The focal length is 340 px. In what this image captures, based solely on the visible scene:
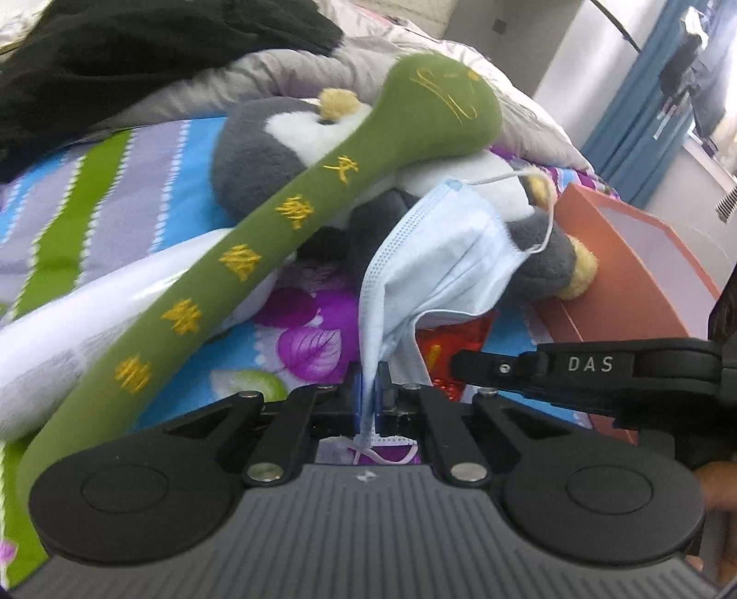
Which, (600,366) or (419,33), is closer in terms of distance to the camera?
(600,366)

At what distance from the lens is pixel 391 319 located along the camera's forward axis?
0.158 meters

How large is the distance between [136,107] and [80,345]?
30.6cm

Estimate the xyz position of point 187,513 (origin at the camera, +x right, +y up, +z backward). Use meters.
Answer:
(-0.031, -0.038, -0.043)

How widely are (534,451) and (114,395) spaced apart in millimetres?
156

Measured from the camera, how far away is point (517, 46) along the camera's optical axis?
1.483 meters

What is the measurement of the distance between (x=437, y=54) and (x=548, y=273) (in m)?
0.198

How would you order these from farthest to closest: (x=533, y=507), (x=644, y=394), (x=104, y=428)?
(x=104, y=428) → (x=644, y=394) → (x=533, y=507)

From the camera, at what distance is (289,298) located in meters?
0.230

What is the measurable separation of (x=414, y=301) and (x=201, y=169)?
242 mm

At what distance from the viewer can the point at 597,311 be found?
249 mm

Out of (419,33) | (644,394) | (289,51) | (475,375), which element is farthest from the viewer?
(419,33)

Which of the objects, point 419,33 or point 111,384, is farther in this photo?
point 419,33

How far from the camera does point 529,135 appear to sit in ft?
1.833

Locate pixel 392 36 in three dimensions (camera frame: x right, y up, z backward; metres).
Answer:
(0.069, 0.704, -0.770)

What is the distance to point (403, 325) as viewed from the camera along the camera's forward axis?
16.3 centimetres

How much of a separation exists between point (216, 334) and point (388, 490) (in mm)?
167

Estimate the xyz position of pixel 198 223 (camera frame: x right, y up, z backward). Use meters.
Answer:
(-0.132, 0.052, -0.243)

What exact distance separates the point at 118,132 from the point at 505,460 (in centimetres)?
42.8

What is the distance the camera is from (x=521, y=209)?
22.7 centimetres

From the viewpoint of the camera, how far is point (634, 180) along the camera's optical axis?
1.653 metres

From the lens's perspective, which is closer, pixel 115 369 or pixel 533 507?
pixel 533 507

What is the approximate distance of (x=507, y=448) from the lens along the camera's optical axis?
6.9 centimetres
